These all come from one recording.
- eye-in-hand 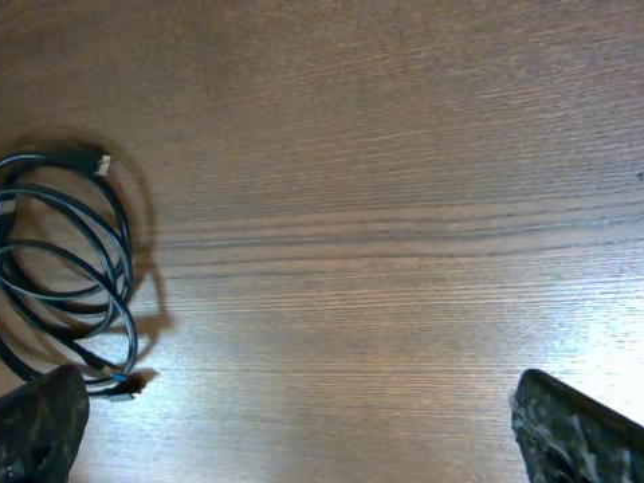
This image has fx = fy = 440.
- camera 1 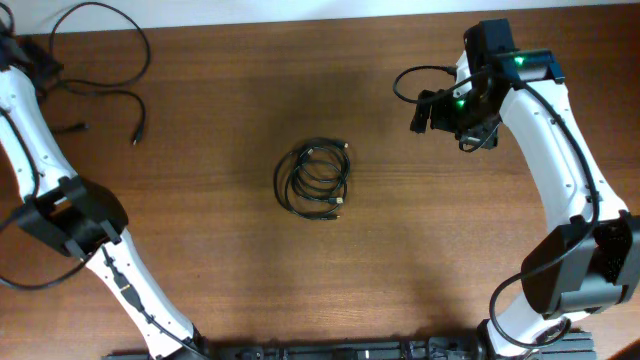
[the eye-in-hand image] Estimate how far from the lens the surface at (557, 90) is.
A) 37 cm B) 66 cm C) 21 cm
C
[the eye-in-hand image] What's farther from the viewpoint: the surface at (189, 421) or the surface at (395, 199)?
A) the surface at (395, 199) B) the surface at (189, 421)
B
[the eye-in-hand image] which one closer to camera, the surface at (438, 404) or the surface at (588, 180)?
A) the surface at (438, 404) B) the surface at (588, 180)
B
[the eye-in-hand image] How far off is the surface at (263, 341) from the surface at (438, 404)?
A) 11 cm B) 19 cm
A
